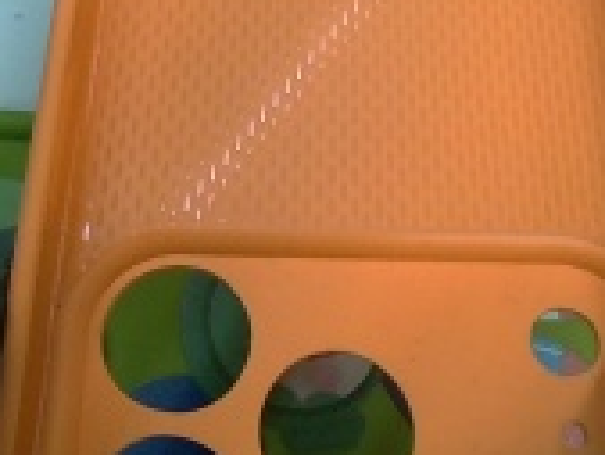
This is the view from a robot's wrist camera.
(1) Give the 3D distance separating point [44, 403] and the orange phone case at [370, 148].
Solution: About 1.7 inches
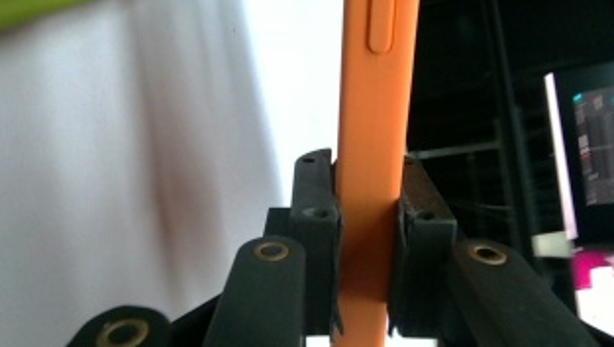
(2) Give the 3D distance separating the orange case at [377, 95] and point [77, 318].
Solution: About 3.8 inches
